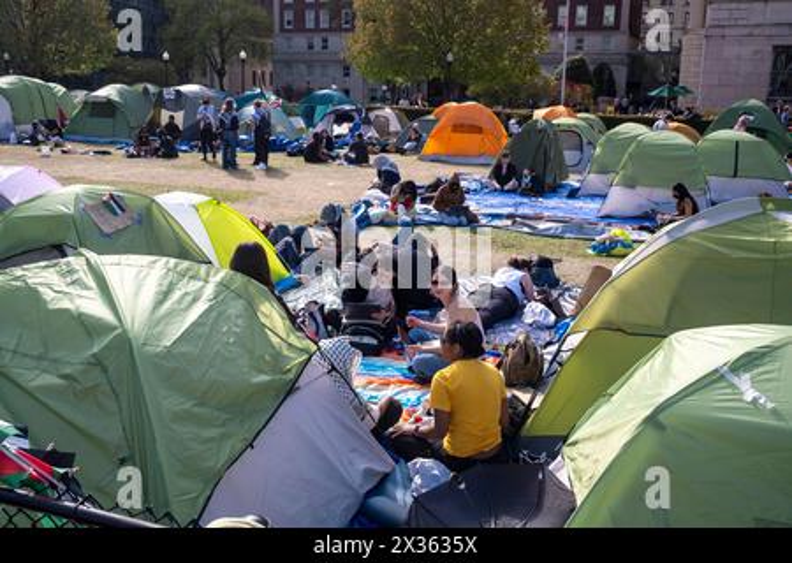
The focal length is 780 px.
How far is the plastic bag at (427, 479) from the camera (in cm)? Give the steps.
Endpoints: (409, 474), (452, 474)
Physical size ≈ 26.4 cm
Size in pixels = 452 − 409 = 43 px
Depth = focal length × physical size ÷ size in pixels = 780 × 26.4 ÷ 43 = 478.9 cm
